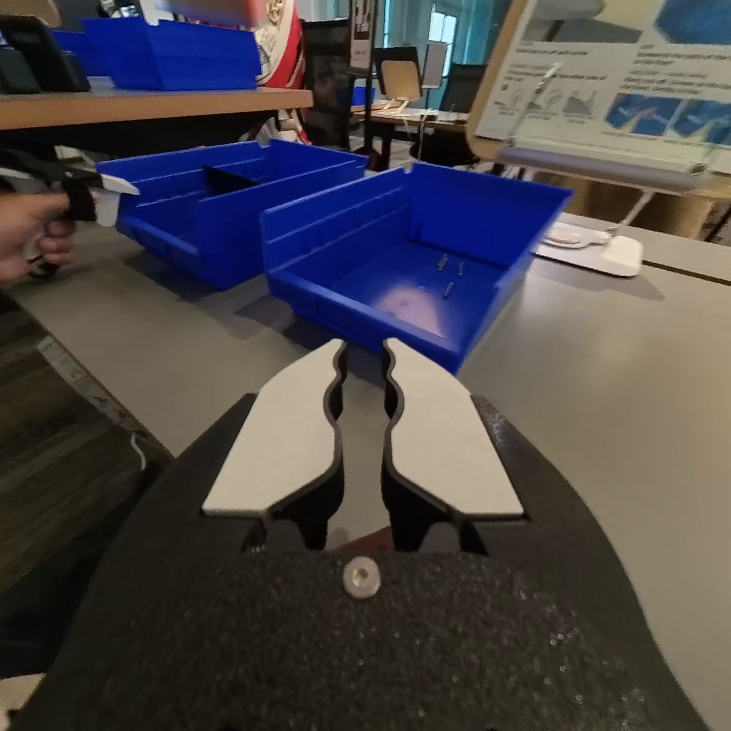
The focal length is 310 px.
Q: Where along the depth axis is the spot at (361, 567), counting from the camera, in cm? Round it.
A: About 5 centimetres
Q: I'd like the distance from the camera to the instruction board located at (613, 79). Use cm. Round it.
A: About 35 centimetres
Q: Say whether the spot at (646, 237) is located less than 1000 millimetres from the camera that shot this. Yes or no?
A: Yes
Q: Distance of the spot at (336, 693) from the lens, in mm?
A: About 38 millimetres
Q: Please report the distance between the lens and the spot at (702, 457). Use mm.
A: About 223 millimetres
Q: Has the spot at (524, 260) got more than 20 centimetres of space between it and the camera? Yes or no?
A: Yes
